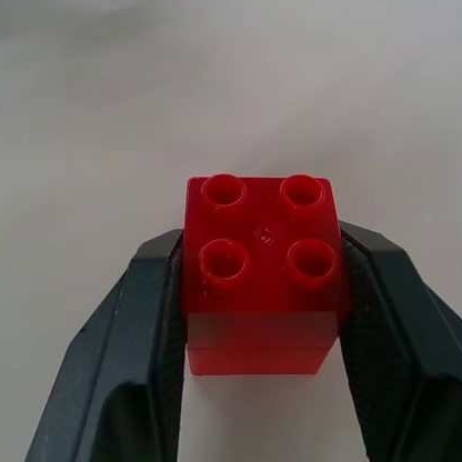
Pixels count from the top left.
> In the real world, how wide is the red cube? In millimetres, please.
About 29 millimeters.
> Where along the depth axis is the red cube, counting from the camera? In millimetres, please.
About 78 millimeters from the camera.
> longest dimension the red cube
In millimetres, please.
43 millimeters, roughly.
